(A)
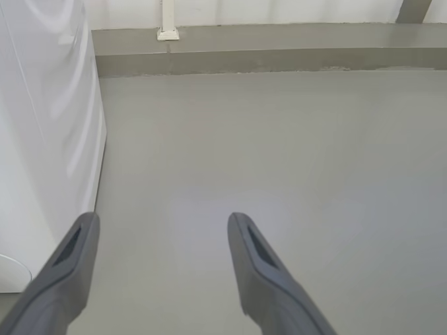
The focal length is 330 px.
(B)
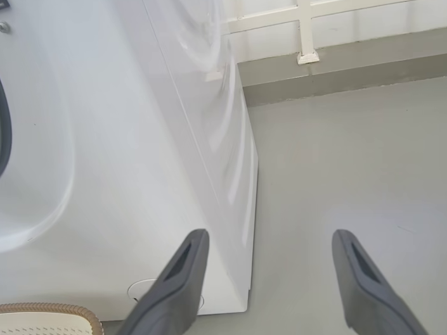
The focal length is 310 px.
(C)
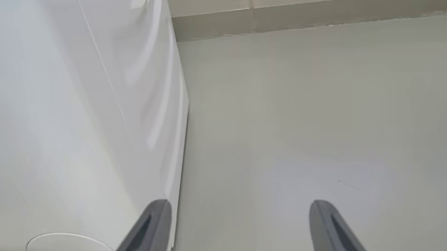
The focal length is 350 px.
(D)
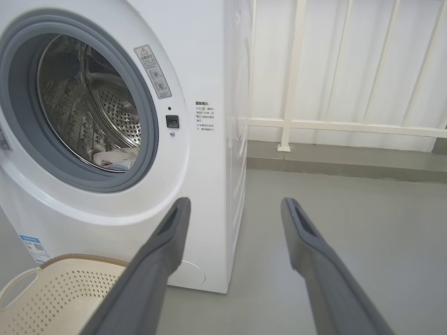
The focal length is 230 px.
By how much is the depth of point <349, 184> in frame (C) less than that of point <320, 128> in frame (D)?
53.1 centimeters
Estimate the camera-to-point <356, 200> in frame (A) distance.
63.1 centimeters
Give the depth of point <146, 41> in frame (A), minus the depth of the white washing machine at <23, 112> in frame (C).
66.9 centimeters
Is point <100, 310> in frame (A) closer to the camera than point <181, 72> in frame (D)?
no
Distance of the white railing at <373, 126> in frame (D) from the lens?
101.8 centimeters
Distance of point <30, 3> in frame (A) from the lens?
25.9 centimeters
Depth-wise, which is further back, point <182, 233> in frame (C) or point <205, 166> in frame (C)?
point <205, 166> in frame (C)
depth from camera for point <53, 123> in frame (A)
32.0 centimeters
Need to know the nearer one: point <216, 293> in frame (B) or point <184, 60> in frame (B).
point <184, 60> in frame (B)
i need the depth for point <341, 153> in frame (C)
58.0 centimeters
